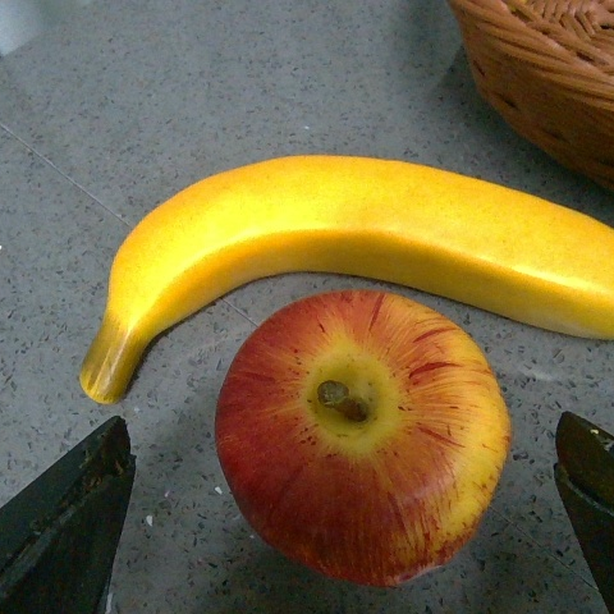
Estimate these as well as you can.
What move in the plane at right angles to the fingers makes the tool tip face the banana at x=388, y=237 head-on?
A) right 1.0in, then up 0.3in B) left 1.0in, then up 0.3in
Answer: A
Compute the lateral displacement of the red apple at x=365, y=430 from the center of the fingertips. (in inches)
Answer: right 0.3in
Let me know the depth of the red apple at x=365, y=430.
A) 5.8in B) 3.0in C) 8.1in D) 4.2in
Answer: D
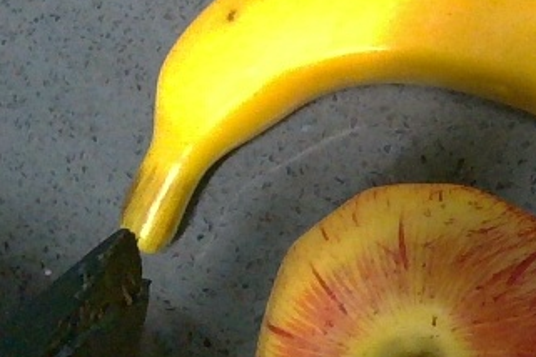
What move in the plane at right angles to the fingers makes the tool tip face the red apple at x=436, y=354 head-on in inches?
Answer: right 0.2in, then down 0.7in
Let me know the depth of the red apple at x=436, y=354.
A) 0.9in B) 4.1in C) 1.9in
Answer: B
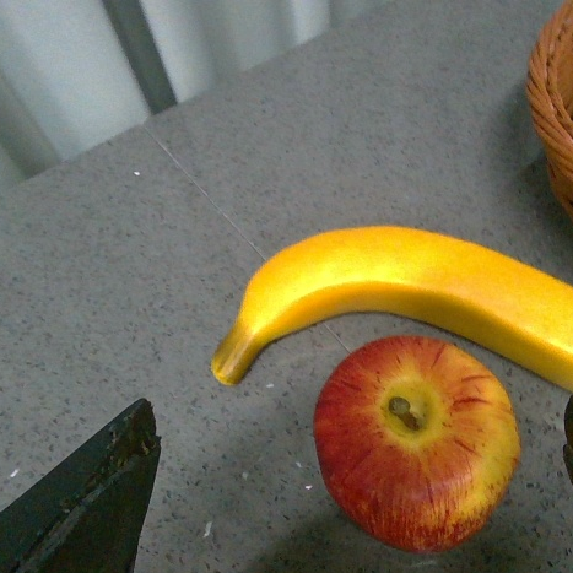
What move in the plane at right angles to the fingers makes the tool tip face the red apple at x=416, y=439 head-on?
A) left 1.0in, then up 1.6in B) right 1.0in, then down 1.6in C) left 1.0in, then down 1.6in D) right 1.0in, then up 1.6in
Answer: B
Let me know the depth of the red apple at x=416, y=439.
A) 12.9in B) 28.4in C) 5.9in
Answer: C
